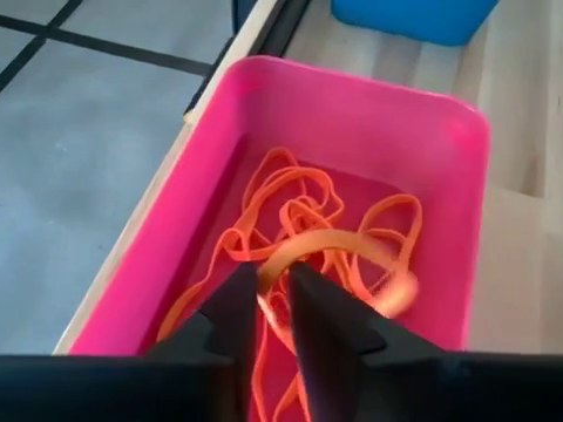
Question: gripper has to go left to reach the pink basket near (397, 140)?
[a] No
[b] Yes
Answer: [a]

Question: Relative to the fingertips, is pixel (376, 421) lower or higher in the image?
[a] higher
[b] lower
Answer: [b]

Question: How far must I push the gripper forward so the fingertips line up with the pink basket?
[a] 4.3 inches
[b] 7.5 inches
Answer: [a]

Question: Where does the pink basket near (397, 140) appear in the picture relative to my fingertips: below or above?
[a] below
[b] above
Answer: [b]

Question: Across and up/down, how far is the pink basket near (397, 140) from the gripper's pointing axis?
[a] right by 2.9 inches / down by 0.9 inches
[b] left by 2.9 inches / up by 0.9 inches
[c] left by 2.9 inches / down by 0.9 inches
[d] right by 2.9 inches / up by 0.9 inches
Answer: [d]

